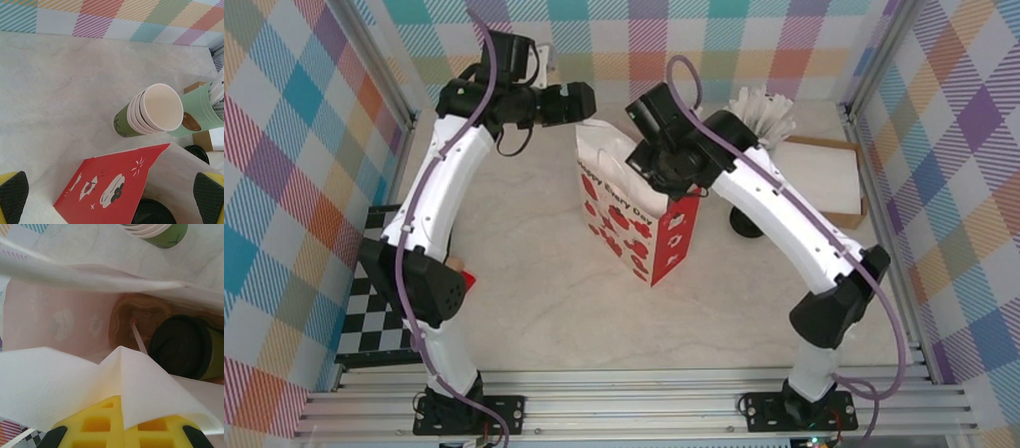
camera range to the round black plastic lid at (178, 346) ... 0.214 m.
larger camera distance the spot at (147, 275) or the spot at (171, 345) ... The spot at (147, 275).
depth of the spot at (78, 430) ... 0.062 m.
